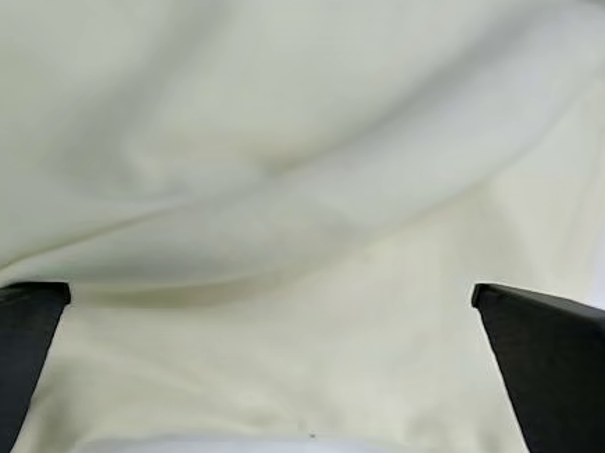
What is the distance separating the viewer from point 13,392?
0.242 ft

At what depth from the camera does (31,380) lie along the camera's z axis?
0.262ft

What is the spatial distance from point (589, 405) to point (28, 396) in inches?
3.91

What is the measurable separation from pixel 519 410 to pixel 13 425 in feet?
0.323

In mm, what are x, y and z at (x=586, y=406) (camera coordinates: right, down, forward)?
(44, 28, 66)

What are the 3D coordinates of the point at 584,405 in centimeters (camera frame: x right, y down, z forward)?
(4.4, 2.8, 6.7)

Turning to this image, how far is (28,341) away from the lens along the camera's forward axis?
0.079 meters

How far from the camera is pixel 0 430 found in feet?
0.230

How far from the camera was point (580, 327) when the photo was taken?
6.9 centimetres

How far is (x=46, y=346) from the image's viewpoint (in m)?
0.085

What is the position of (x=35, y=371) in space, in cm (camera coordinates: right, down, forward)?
(-5.5, 3.0, 8.1)

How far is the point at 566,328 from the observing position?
72 millimetres

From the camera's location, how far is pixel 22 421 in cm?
7.8

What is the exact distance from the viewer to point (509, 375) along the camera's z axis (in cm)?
8.8
